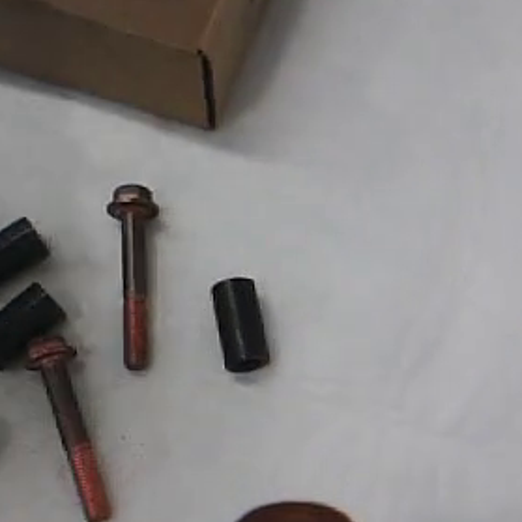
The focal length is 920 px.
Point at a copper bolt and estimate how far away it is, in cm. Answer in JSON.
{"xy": [49, 354], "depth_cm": 34.7}
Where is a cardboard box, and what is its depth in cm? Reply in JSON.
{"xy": [158, 45], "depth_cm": 34.8}
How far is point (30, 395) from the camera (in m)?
0.358
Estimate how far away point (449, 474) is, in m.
0.348
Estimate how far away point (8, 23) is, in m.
0.359
